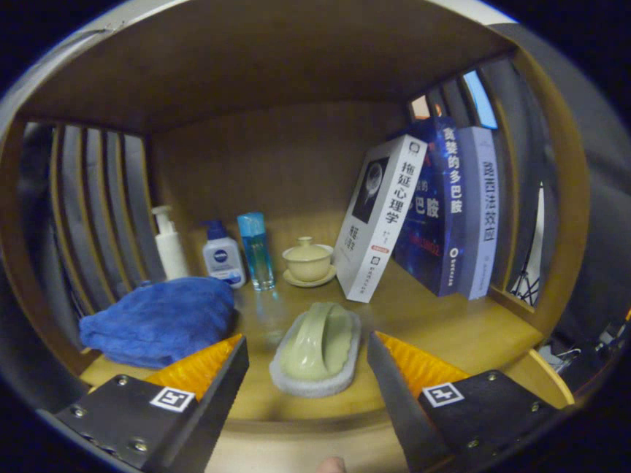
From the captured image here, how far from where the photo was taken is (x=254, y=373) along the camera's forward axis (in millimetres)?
188

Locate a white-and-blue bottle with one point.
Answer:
(222, 257)

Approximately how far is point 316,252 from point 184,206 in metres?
0.282

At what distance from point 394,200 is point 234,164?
0.299 m

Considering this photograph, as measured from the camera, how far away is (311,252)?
0.357 metres

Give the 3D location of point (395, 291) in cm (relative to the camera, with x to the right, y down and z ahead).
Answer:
(11.8, 9.2, 33.0)

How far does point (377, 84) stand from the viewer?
0.314m

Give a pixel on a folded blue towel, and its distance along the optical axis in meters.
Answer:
(161, 320), 0.187 meters

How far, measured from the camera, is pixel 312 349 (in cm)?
16.5

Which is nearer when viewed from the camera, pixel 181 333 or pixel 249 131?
pixel 181 333

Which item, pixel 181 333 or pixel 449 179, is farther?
pixel 449 179

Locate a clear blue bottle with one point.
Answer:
(257, 250)

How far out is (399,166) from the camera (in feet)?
0.875

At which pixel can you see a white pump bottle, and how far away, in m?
(169, 244), 0.349 m

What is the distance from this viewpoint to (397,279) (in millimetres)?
370

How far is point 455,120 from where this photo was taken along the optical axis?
233 mm

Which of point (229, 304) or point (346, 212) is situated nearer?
point (229, 304)

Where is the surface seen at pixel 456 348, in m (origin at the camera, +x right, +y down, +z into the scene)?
(0.145, 0.128, 0.186)

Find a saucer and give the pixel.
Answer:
(312, 284)

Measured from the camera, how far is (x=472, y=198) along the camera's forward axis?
245 mm

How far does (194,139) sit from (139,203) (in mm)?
176

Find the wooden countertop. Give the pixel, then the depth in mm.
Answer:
(443, 326), 228 mm

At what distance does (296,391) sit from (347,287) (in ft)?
0.605
